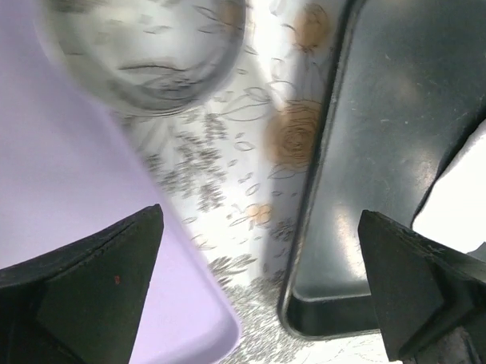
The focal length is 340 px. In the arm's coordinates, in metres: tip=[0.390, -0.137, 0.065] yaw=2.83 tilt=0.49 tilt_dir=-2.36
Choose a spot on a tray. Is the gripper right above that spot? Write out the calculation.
Tray: pixel (452, 44)
Where the gripper would land: (241, 173)
Error right in the image: about 0.116 m
Error up in the image: about 0.066 m
Image right, in the arm's axes = (cos(yaw), sin(yaw)) = (cos(2.83), sin(2.83)) = (-0.952, 0.307)
Image up, in the arm's axes = (-sin(yaw), cos(yaw)) = (-0.307, -0.952)
Move = error right * image right + error up * image up = 0.116 * (-0.952, 0.307) + 0.066 * (-0.307, -0.952) = (-0.131, -0.027) m
Target = tip + move = (0.390, -0.137) + (-0.131, -0.027) = (0.259, -0.164) m
Length of the move = sqrt((-0.131)^2 + (-0.027)^2) = 0.134 m
Lined up (within 0.02 m)? 0.134 >= 0.02, so no
